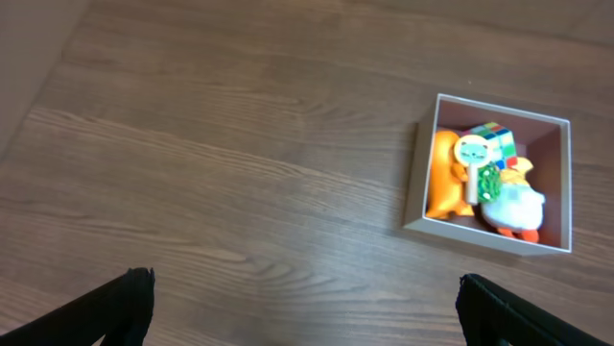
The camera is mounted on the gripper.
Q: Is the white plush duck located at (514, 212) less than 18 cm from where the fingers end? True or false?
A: False
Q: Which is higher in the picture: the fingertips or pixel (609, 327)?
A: The fingertips
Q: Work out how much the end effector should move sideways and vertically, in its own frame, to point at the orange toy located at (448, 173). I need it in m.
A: Right by 0.204 m, then down by 0.126 m
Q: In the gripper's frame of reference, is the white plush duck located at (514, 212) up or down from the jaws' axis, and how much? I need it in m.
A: Down by 0.164 m
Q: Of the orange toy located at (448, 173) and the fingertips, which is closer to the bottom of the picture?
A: The fingertips
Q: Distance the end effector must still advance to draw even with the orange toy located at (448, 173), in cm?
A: 33.6 cm
